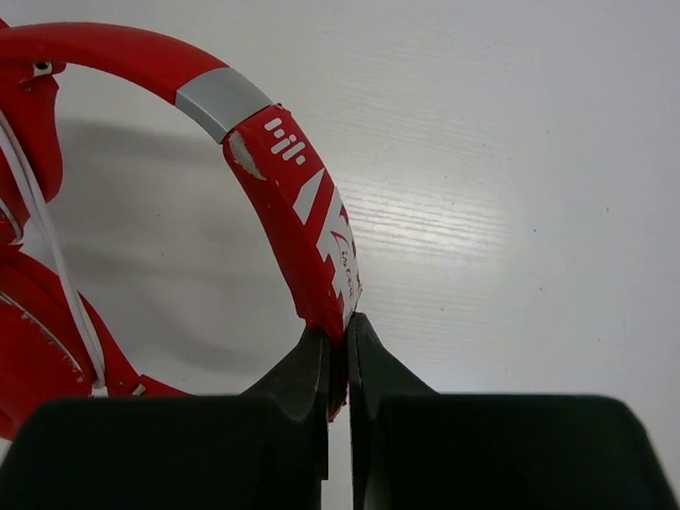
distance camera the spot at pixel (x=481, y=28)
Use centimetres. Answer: approx. 28.2 cm
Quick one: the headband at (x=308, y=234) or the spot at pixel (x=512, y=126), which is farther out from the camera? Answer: the spot at pixel (x=512, y=126)
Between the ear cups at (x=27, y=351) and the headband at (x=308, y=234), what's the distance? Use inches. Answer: approx. 5.4 in
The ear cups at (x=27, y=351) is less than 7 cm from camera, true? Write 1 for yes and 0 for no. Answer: 0
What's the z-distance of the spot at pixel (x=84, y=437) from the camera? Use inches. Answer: approx. 1.3 in
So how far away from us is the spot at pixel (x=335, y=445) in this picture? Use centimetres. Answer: approx. 30.6 cm
